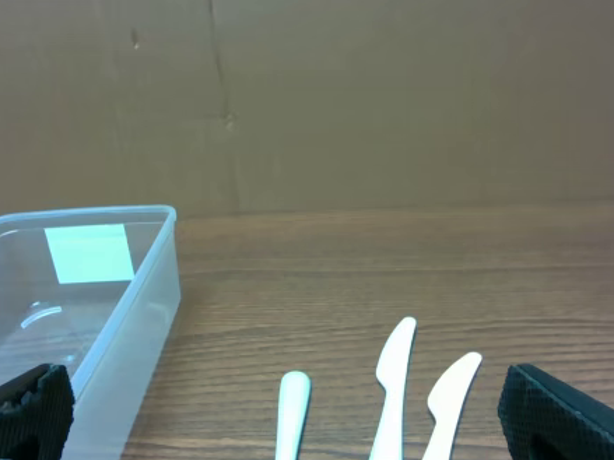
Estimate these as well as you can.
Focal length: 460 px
The distance between the lens and the slim white plastic handle at column 294, row 382 is 35 cm.
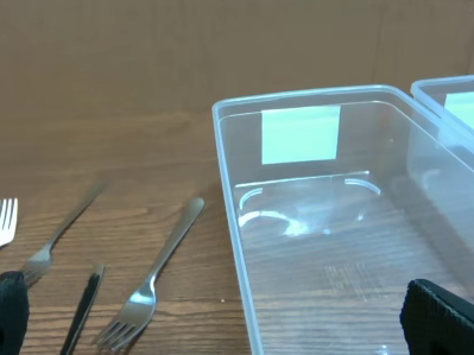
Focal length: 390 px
The distance between the lens and the white plastic fork at column 0, row 235 is 38 cm.
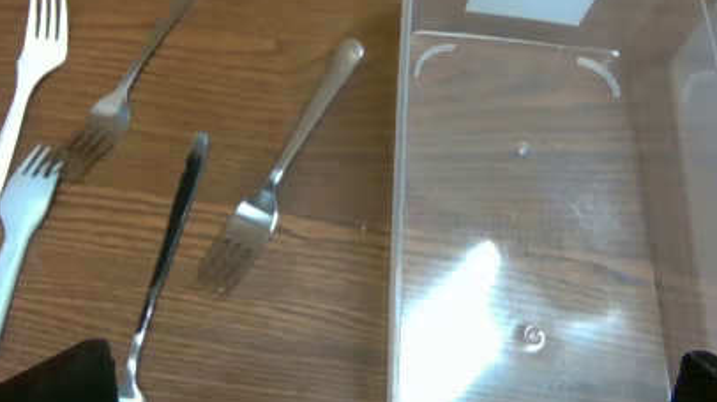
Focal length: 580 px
The distance between the lens and the slim white plastic handle at column 25, row 85 is 35 cm.
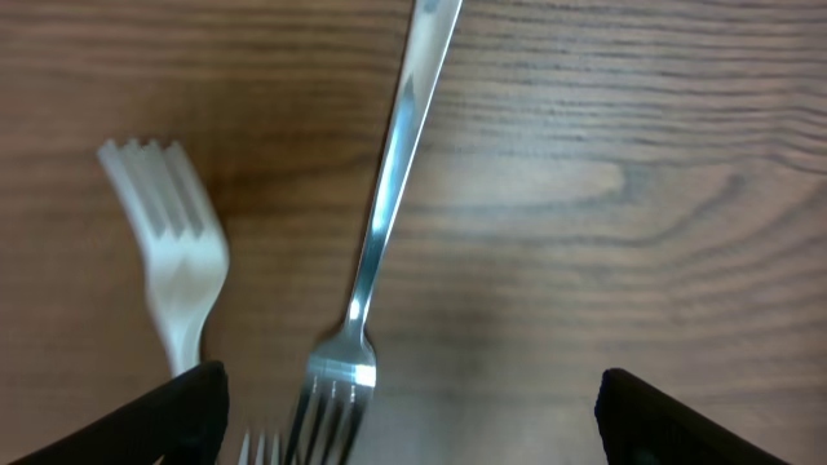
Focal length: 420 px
The distance between the lens and the white plastic fork at column 150, row 172 is 14 cm.
